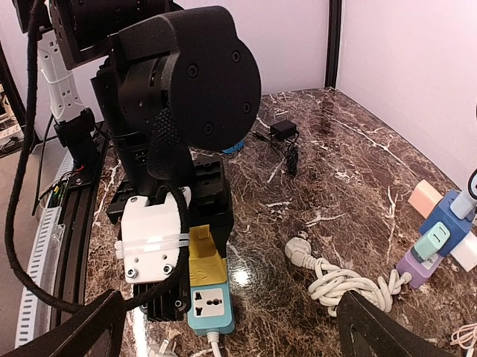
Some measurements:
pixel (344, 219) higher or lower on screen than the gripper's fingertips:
higher
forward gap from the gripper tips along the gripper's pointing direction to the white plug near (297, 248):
0.176 metres
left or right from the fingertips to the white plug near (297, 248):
right
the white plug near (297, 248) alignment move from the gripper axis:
right 0.081 metres, down 0.122 metres
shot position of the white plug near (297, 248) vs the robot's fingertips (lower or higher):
higher
